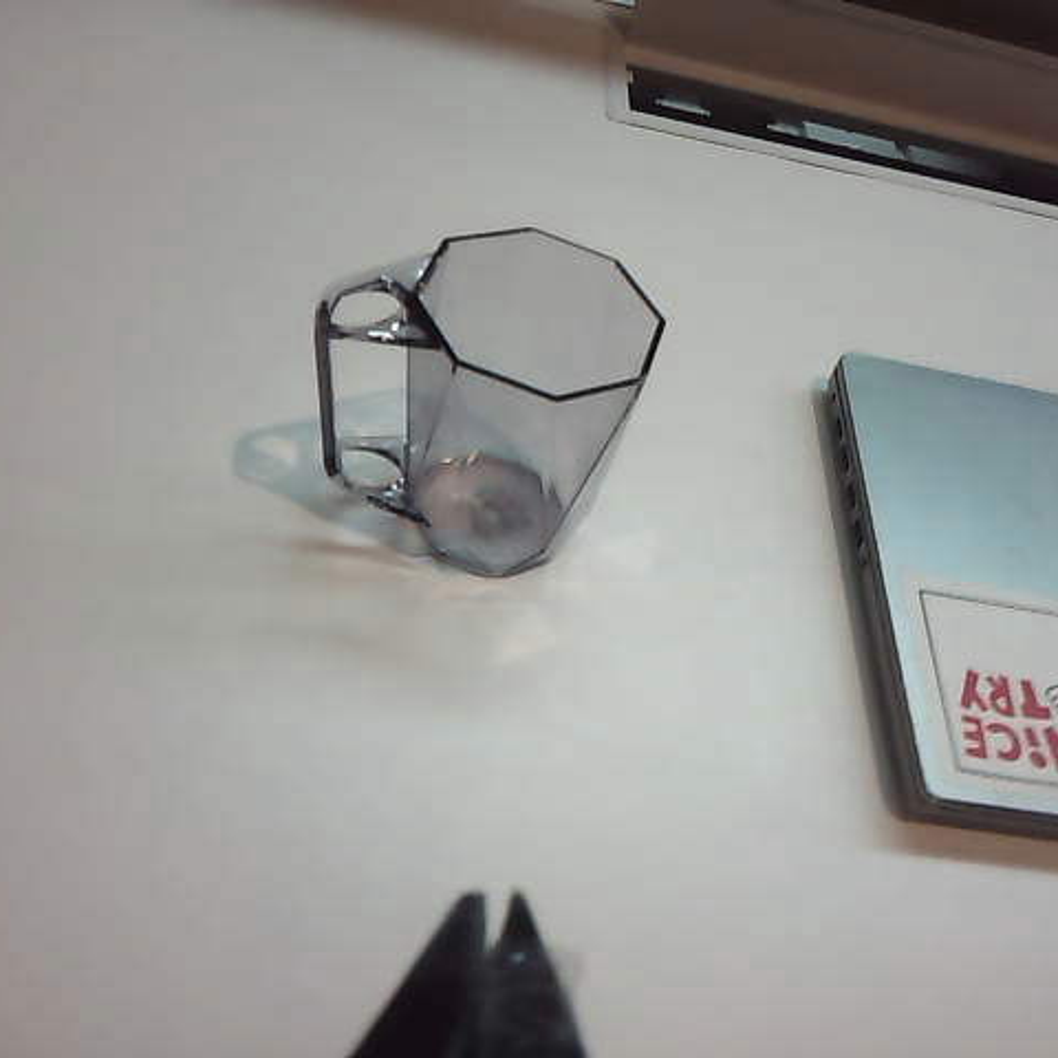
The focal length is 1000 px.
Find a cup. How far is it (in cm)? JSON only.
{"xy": [525, 331], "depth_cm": 35.4}
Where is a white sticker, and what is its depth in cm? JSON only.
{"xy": [1041, 710], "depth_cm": 36.6}
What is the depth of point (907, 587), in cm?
38.9
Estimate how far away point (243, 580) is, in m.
0.346
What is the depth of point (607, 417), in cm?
30.6
